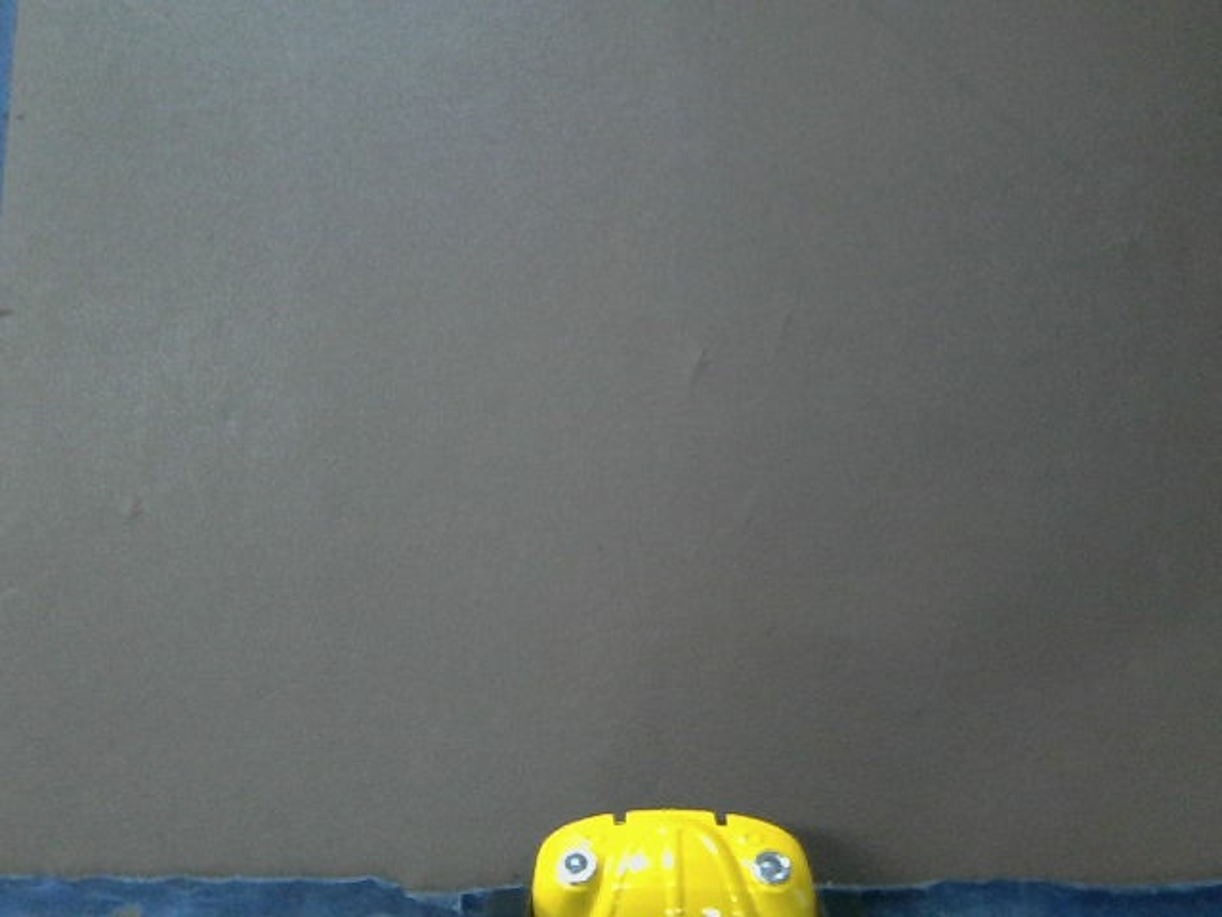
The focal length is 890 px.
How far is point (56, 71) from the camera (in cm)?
20.9
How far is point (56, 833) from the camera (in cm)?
18.3
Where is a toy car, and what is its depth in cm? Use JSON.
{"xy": [671, 872], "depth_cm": 14.1}
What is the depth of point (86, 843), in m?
0.182
